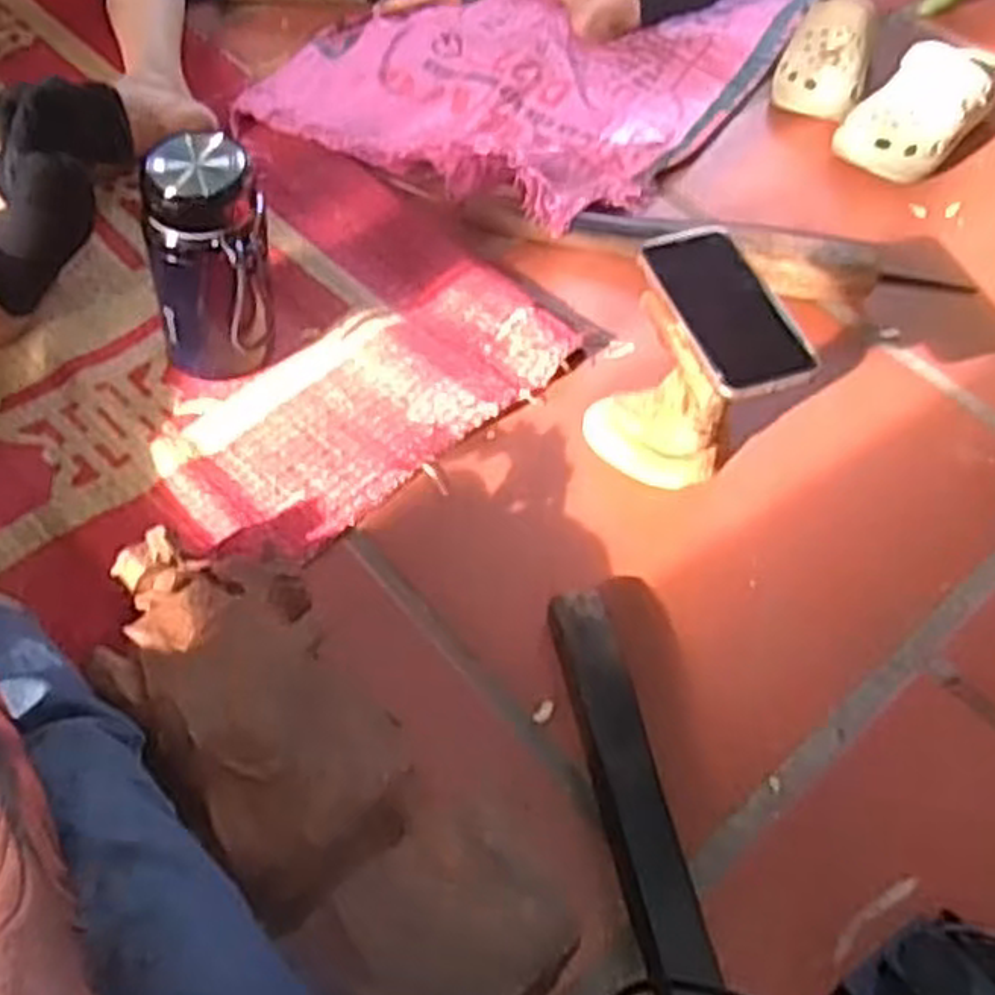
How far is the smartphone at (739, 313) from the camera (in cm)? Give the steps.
Edges: (671, 233), (776, 389)
Physical span across the line of sight: about 13.5 cm
Apparent span = sqrt((776 - 671)^2 + (389 - 233)^2) = 188 px
Focal length: about 1060 px
Distance from the camera = focal length * physical span / apparent span = 1060 * 13.5 / 188 = 76.1 cm
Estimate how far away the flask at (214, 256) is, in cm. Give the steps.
Edges: (198, 133), (213, 381)
Physical span across the line of sight: about 20.3 cm
Apparent span = sqrt((213 - 198)^2 + (381 - 133)^2) = 248 px
Distance from the camera = focal length * physical span / apparent span = 1060 * 20.3 / 248 = 86.8 cm
